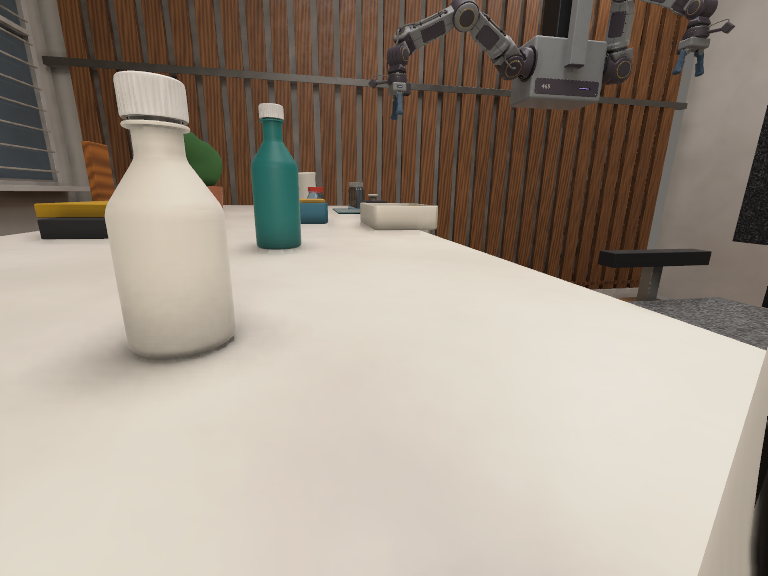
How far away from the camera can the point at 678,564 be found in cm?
7.5

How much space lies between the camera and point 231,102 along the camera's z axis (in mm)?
2098

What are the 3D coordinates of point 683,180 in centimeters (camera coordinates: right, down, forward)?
(236.8, -85.0, 284.0)

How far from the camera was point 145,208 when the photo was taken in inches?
5.72

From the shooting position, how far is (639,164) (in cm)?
271.3

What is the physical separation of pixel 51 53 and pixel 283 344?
109.23 inches

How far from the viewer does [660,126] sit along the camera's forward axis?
8.761 ft

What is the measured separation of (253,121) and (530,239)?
2.06m

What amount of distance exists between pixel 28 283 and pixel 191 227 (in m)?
0.25

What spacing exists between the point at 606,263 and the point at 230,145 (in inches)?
84.62

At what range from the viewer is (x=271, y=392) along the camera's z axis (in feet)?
0.45

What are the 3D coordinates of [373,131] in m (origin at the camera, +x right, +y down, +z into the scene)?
(-0.067, -0.997, 2.289)

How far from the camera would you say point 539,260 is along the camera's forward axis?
275.4 centimetres

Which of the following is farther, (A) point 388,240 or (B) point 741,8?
(B) point 741,8

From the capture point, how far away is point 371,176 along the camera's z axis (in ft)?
7.73

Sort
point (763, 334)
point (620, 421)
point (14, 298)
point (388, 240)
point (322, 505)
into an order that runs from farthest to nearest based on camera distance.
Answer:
point (763, 334) > point (388, 240) > point (14, 298) > point (620, 421) > point (322, 505)

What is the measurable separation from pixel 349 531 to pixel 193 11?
2.71 m

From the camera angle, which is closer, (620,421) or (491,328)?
(620,421)

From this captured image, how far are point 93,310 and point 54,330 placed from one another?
0.114 ft

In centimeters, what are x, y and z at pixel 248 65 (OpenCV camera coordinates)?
(-79.7, -130.9, 211.3)

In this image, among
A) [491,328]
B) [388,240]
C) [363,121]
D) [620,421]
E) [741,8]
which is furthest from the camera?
[741,8]

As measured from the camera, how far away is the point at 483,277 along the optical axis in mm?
334

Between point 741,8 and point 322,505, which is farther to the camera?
point 741,8
